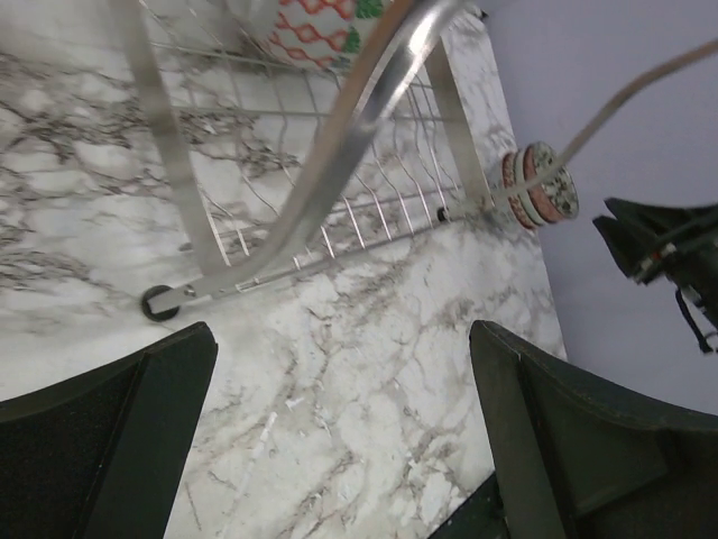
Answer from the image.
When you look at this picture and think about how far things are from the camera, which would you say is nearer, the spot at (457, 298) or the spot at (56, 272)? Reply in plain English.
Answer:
It looks like the spot at (56, 272) is nearer.
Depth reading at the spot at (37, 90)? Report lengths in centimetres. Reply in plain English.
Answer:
The spot at (37, 90) sits about 25.7 cm away.
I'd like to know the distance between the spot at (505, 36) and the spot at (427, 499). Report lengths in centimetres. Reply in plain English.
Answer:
Somewhere around 83.4 cm.
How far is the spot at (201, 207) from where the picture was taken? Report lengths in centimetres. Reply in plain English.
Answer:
Roughly 23.8 cm.
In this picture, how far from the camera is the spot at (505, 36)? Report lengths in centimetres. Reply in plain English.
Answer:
Roughly 85.3 cm.
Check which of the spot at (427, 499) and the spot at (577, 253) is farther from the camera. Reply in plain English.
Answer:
The spot at (577, 253) is farther.
